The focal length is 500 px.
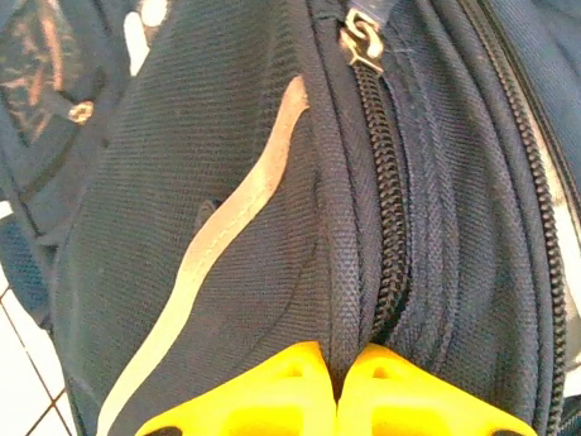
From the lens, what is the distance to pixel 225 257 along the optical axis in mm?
134

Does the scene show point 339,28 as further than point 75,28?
No

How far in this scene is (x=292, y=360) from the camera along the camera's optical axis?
0.085 meters

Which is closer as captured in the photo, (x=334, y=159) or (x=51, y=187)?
(x=334, y=159)

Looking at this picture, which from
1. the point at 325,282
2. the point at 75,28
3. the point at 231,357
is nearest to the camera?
the point at 325,282

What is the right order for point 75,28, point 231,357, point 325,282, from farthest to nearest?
point 75,28, point 231,357, point 325,282

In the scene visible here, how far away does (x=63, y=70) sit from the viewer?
344mm

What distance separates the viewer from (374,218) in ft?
0.299

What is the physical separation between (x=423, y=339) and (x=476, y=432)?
0.106 feet

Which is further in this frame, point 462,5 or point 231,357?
point 231,357

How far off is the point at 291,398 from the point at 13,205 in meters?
0.346

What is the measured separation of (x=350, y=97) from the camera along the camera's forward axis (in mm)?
97

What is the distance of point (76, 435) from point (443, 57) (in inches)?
14.98

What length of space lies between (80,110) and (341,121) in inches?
11.31

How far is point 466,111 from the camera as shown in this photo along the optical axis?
0.316ft

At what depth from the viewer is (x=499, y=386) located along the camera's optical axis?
0.093 metres

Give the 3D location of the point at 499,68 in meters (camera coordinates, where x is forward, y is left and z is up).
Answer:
(0.097, -0.043, 0.030)

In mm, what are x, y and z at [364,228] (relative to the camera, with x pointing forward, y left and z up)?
(90, -13, -2)

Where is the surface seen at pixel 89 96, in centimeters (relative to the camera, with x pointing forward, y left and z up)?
(33.3, 13.1, 8.0)

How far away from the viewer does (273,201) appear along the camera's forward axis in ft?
0.386

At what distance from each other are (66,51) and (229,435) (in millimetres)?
340

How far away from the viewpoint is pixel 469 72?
9.8 centimetres
